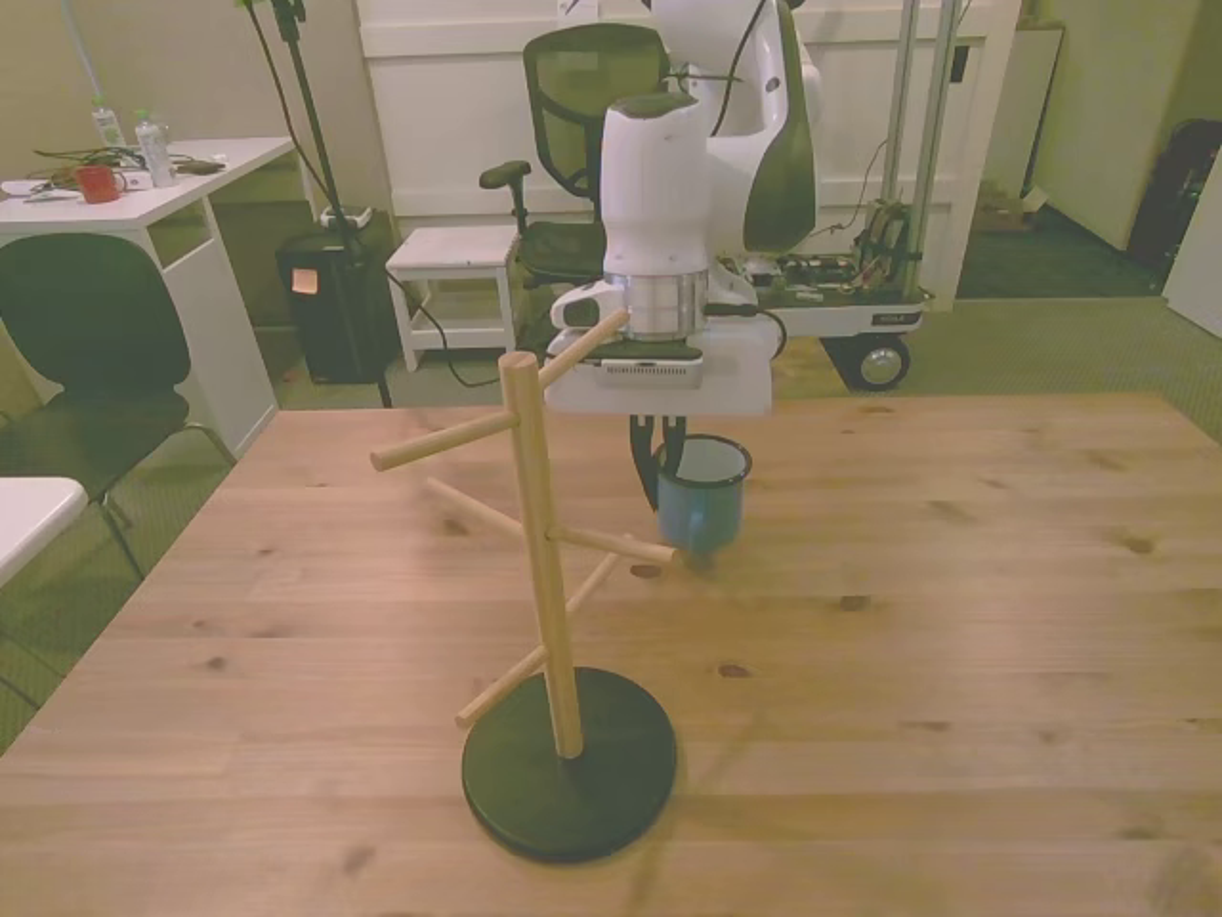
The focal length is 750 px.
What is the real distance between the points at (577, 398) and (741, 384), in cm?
14.4
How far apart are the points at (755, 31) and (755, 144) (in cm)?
13.5
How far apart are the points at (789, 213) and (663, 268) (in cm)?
12.6
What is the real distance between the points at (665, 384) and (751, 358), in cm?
7.6
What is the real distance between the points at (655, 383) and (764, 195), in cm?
17.7
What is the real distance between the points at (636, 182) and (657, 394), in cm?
17.7
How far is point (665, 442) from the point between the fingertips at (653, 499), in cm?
6.6
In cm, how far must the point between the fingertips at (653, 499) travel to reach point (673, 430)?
7.8
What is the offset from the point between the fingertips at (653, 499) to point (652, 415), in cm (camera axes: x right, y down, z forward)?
-0.4, -7.7, -4.5
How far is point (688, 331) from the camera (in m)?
0.62
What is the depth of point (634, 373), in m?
0.65
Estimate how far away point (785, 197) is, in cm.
61.2
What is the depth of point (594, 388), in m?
0.66
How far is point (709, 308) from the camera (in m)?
0.63
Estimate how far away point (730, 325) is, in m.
0.63
